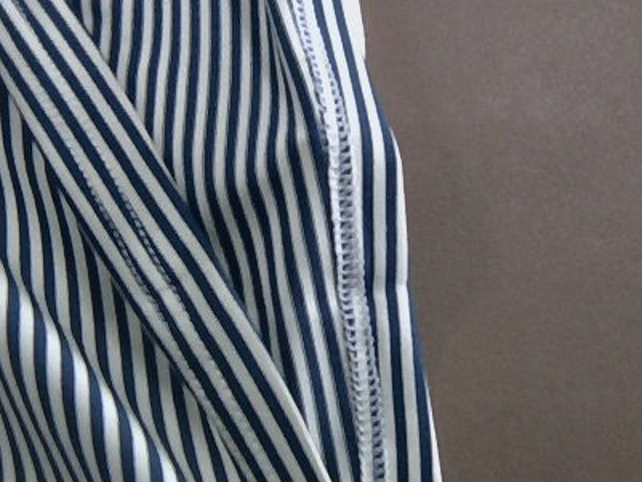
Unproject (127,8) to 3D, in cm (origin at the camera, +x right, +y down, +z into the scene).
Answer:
(-5.8, -7.0, 23.0)

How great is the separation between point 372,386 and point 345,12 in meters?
0.10

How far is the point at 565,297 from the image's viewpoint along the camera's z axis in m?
0.20

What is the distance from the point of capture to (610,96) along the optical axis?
220 mm

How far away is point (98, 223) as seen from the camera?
0.20 metres

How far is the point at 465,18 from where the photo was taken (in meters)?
0.23

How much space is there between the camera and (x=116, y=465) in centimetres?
18.2

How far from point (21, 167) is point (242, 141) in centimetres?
6.6

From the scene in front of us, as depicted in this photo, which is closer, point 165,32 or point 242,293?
point 242,293

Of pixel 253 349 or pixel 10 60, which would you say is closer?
pixel 253 349

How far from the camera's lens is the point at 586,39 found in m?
0.23

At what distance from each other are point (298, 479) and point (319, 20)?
0.12 m

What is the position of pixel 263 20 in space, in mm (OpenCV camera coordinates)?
(-16, -62, 214)

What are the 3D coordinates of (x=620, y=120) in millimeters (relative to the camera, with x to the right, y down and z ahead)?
(89, -36, 217)

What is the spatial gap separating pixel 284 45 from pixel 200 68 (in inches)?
1.08

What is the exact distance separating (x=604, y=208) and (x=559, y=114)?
1.27 inches

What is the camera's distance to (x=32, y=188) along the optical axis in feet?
0.71

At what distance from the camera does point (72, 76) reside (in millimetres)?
215

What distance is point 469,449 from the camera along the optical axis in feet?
0.62

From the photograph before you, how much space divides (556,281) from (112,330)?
0.398 feet

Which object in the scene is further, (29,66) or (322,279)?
(29,66)
